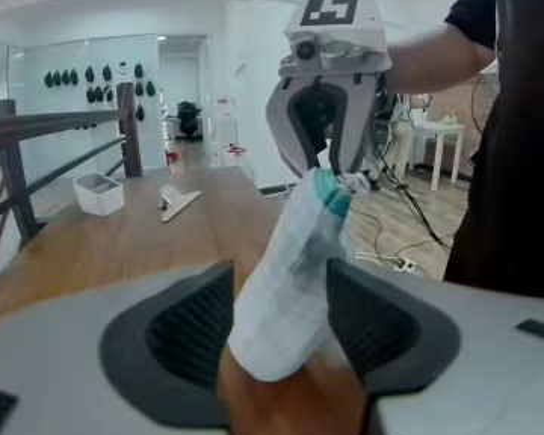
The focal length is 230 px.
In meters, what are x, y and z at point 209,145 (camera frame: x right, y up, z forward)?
(-1.209, 1.320, 4.078)

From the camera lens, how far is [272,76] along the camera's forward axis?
200.4cm

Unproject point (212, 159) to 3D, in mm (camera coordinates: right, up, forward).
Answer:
(-1083, 1010, 3917)

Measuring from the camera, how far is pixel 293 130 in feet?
0.501

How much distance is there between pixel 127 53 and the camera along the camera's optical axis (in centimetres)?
271.7

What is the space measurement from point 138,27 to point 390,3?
3.922 m

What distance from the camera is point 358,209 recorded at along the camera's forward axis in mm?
2217

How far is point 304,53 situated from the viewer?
15.2cm

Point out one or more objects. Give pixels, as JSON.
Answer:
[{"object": "pouch", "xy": [286, 289]}]

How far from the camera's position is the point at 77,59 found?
8.071 ft

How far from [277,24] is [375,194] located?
2186mm

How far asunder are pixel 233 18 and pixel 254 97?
5.489ft

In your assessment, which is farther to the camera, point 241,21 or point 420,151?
point 420,151

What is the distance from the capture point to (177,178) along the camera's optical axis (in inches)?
32.01

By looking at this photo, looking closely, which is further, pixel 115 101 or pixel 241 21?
pixel 115 101

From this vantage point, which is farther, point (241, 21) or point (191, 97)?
point (191, 97)

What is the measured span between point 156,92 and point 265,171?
2.539 metres

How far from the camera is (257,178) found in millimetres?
2476
